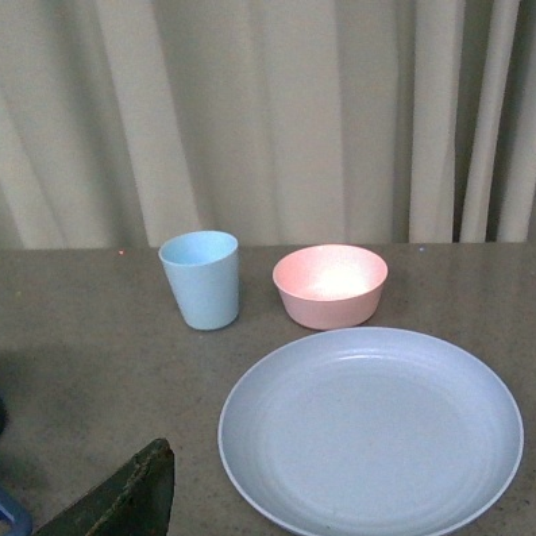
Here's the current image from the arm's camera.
**Question:** how far r the fingers from the plate at pixel [370, 435]
No need to be exact. Don't use digits.
**Answer:** three hundred twenty-four millimetres

